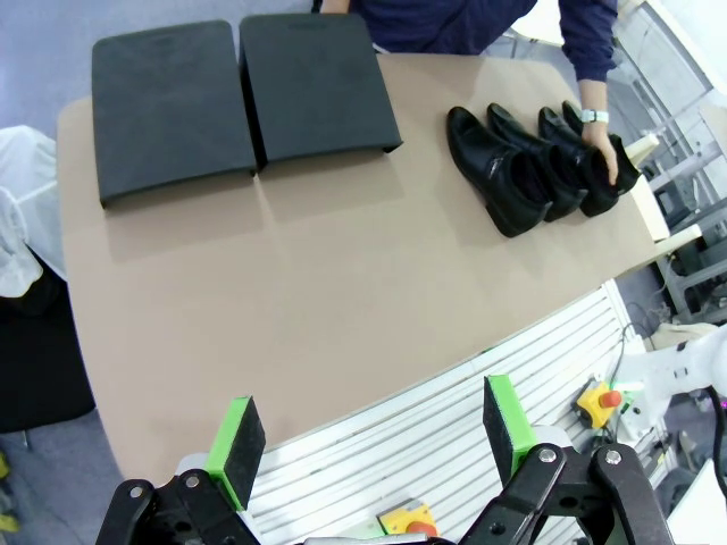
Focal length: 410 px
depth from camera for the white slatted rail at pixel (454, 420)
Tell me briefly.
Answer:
About 27.9 inches.
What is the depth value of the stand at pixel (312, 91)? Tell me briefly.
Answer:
21.8 inches or so.
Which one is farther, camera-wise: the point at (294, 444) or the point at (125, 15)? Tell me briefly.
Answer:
The point at (125, 15), by depth.
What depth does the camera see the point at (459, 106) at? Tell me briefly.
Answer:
Depth: 30.2 inches.
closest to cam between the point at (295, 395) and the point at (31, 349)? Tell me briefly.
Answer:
The nearer one is the point at (295, 395).
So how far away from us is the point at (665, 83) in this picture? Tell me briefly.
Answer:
The camera is 92.0 inches from the point at (665, 83).
